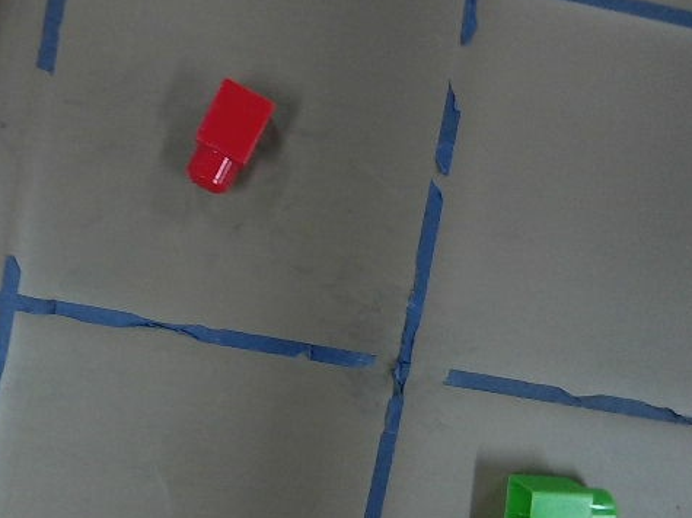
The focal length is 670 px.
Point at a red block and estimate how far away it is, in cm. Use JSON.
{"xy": [235, 121], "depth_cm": 36.4}
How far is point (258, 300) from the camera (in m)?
0.40
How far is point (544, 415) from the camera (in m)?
0.42
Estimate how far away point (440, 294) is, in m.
0.41
